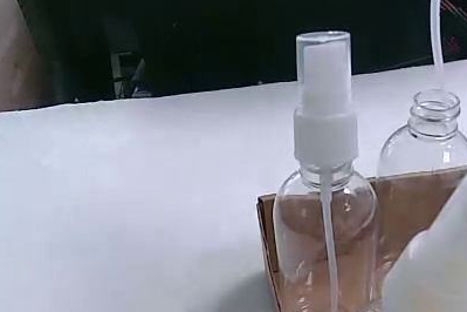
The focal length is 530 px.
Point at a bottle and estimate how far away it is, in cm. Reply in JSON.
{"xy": [327, 204], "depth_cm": 20.4}
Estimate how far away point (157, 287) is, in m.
0.310
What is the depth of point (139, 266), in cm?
32.3
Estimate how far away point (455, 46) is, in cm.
67.2
